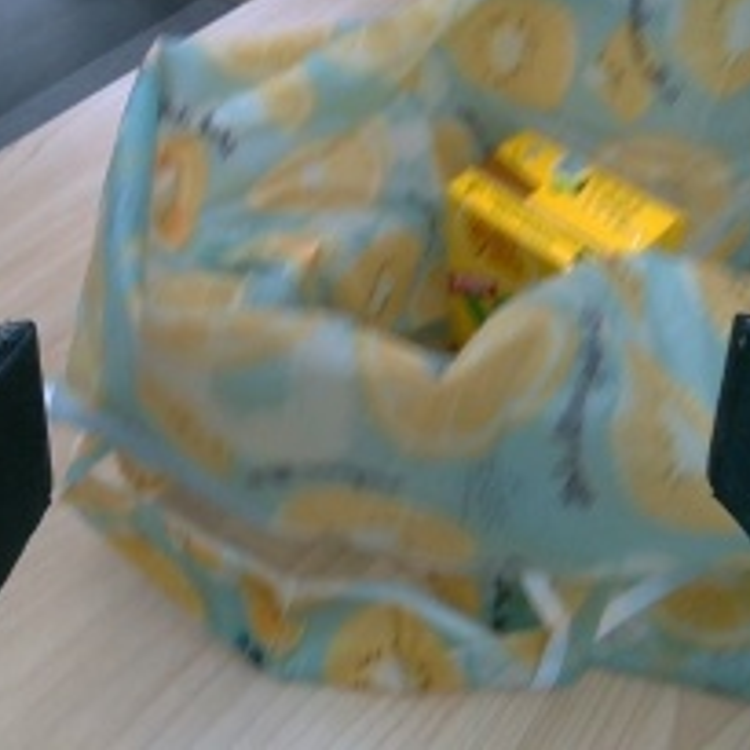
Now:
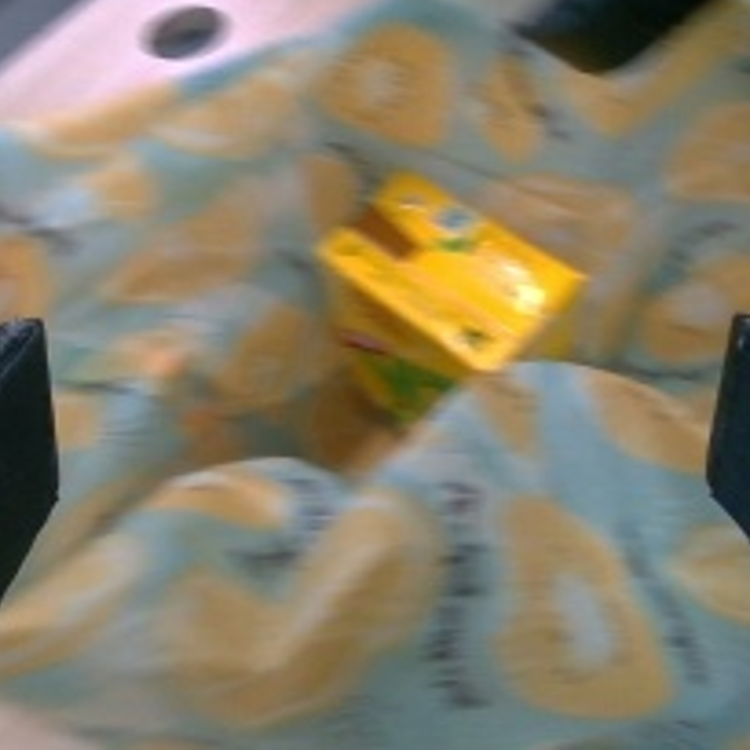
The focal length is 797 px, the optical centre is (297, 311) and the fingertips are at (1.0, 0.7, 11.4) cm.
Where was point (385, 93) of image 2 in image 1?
[512, 55]
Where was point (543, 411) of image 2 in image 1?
[651, 290]
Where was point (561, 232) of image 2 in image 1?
[664, 190]
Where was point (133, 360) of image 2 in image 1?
[277, 249]
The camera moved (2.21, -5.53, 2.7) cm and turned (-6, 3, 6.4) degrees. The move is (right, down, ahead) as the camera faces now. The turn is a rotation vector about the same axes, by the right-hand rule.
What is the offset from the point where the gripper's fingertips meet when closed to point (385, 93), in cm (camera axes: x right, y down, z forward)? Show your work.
Same point in image 1: (512, 55)
Lens distortion: small
Corrected for the turn = (512, 55) rotated by (6, -3, -6.4) degrees = (441, -58)
Disparity in y = -58 − 93 = -151 px
Pixels from centre = -58 − 311 = -369 px
Depth = (focal length × move down − pixels from centre × move ahead) ÷ disparity = (797 × (-5.53) − (-369) × 2.7) ÷ (-151) = (-4407.41 − (-996.3)) ÷ (-151) = -3411.11 ÷ (-151) = 22.6 cm
Right of the camera = (x − centre x) × depth ÷ focal length = (385 − 297) × 22.6 ÷ 797 = 2.5 cm
Down from the camera = (y − centre y) × depth ÷ focal length = (93 − 311) × 22.6 ÷ 797 = -6.2 cm
From the fingertips = (right, down, depth) − fingertips = (2.5, -6.2, 22.6) − (1.0, 0.7, 11.4) = (1.5, -6.9, 11.2) cm
Would the fingertips close on that exact spot? no
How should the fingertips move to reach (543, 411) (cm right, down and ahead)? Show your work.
Same point in image 1: (651, 290)
Lens distortion: small
Corrected for the turn = (651, 290) rotated by (6, -3, -6.4) degrees = (597, 171)
Disparity in y = 171 − 411 = -240 px
Pixels from centre = 171 − 311 = -140 px
Depth = (focal length × move down − pixels from centre × move ahead) ÷ disparity = (797 × (-5.53) − (-140) × 2.7) ÷ (-240) = (-4407.41 − (-378)) ÷ (-240) = -4029.41 ÷ (-240) = 16.8 cm
Right of the camera = (x − centre x) × depth ÷ focal length = (543 − 297) × 16.8 ÷ 797 = 5.2 cm
Down from the camera = (y − centre y) × depth ÷ focal length = (411 − 311) × 16.8 ÷ 797 = 2.1 cm
From the fingertips = (right, down, depth) − fingertips = (5.2, 2.1, 16.8) − (1.0, 0.7, 11.4) = (4.2, 1.4, 5.4) cm
Would the fingertips close on that exact spot? no
